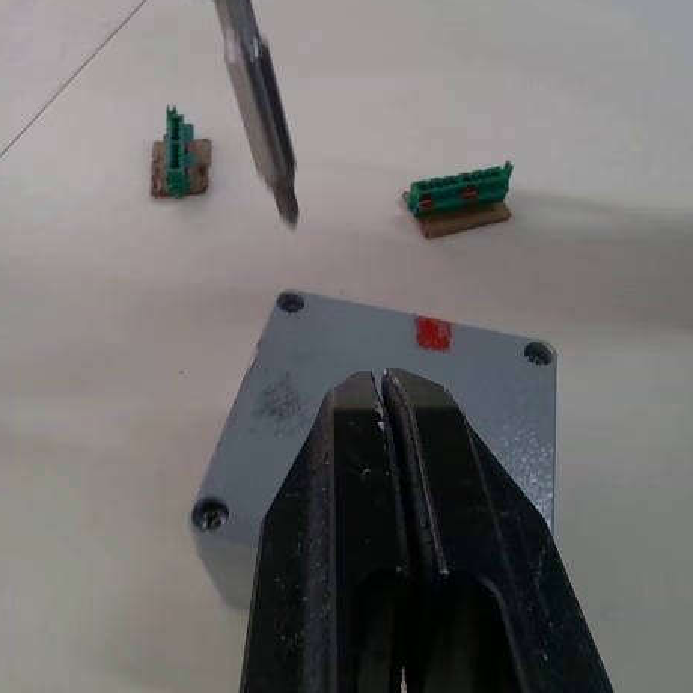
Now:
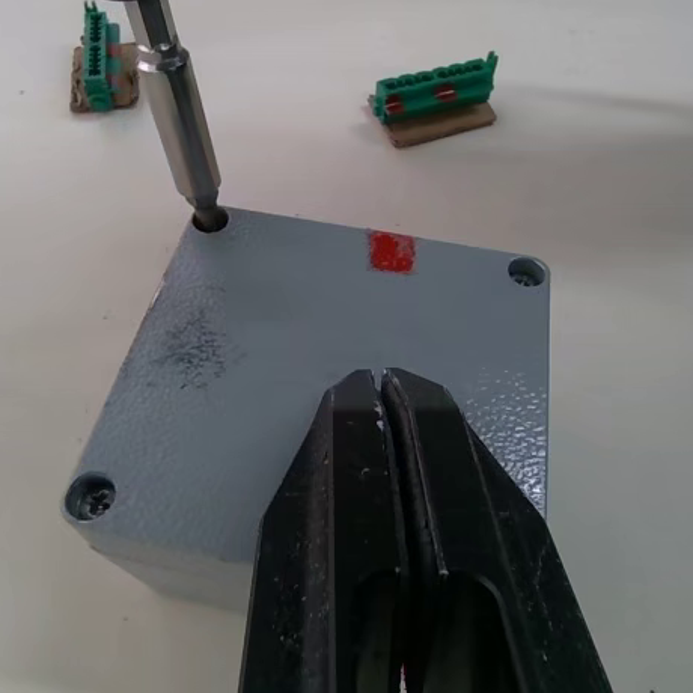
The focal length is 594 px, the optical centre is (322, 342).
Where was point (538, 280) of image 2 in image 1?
[547, 360]
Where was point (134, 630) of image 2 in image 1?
[213, 632]
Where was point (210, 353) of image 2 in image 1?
[295, 408]
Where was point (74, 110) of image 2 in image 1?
[154, 194]
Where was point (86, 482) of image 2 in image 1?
[205, 504]
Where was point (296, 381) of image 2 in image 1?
hidden
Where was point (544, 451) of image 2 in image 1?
[552, 493]
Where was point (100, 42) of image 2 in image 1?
[179, 141]
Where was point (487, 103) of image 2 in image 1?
[503, 202]
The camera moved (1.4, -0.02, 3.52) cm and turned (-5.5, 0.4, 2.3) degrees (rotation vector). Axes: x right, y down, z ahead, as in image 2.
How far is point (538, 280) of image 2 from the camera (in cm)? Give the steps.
In image 1: (547, 360)
Lens distortion: small
Without the rotation = (547, 360) rotated by (5.5, -0.4, -2.3) degrees = (542, 294)
Shift in y = 294 - 280 = 14 px
Pixels from centre = 294 - 342 = -48 px
Depth = (focal length × move down - pixels from centre × move ahead) / shift = (594 × (-0.02) - (-48) × 3.52) / 14 = (-11.88 - (-168.96)) / 14 = 157.08 / 14 = 11.2 cm
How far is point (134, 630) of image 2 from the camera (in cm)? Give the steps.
In image 1: (213, 632)
Lens distortion: small
Without the rotation = (213, 632) rotated by (5.5, -0.4, -2.3) degrees = (223, 569)
Shift in x = 223 - 134 = 89 px
Pixels from centre = 223 - 322 = -99 px
Depth = (focal length × move right - pixels from centre × move ahead) / shift = (594 × 1.4 - (-99) × 3.52) / 89 = (831.6 - (-348.48)) / 89 = 1180.08 / 89 = 13.3 cm
